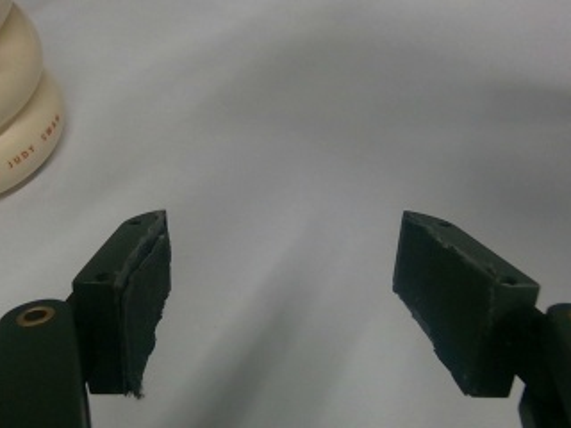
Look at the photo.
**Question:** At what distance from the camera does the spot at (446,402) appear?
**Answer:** about 159 mm

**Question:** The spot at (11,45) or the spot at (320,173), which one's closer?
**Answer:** the spot at (11,45)

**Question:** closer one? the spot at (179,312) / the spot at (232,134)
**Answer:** the spot at (179,312)

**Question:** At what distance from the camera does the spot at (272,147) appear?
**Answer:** about 223 mm

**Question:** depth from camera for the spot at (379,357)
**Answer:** about 164 mm

